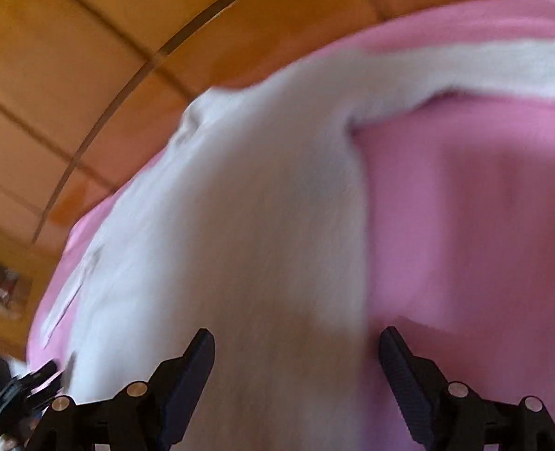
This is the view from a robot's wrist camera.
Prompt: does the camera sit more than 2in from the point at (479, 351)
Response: Yes

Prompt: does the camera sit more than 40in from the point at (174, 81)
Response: No

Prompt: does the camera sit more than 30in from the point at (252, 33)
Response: No

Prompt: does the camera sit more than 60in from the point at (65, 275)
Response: No

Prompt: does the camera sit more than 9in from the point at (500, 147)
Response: No

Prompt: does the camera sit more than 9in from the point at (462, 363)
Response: No

